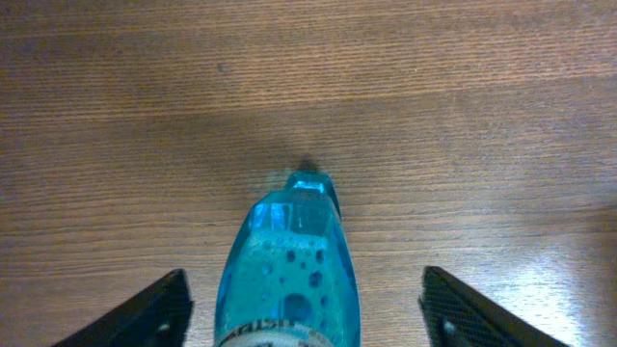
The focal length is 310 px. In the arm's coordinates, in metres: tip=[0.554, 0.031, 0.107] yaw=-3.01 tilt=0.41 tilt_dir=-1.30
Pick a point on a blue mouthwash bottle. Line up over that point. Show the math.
Blue mouthwash bottle: at (287, 305)
Spot straight below the gripper: (306, 284)
Gap right in the picture ≈ -0.002 m
Gap up in the picture ≈ 0.007 m (as if seen from straight overhead; perspective puts the point's pixel below the landing spot)
Picture right, in the arm's axes = (cos(yaw), sin(yaw)) = (cos(-3.01), sin(-3.01)) = (-0.991, -0.131)
Picture up, in the arm's axes = (-sin(yaw), cos(yaw)) = (0.131, -0.991)
Move = gap right · picture right + gap up · picture up = -0.002 · (-0.991, -0.131) + 0.007 · (0.131, -0.991) = (0.003, -0.007) m
Target = tip + move = (0.554, 0.031) + (0.003, -0.007) = (0.557, 0.024) m
Distance to move = √(0.003² + (-0.007)²) = 0.008 m
Lined up before moving (within 0.02 m)? 0.008 < 0.02, so yes
